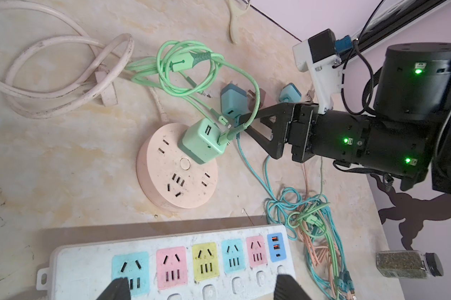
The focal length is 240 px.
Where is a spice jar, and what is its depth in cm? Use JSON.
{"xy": [404, 263], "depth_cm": 52.4}
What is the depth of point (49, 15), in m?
0.28
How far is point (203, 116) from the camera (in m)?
0.37
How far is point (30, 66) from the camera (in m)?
0.25
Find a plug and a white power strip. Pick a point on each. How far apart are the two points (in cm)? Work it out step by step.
Plug: at (198, 143), depth ≈ 26.6 cm
White power strip: at (191, 274), depth ≈ 24.8 cm
Offset in the image plane ≈ 12.8 cm
Depth offset = 26.6 − 24.8 = 1.8 cm
Distance = √(offset in the image plane² + depth offset²) = √(12.8² + 1.8²) = 12.9 cm
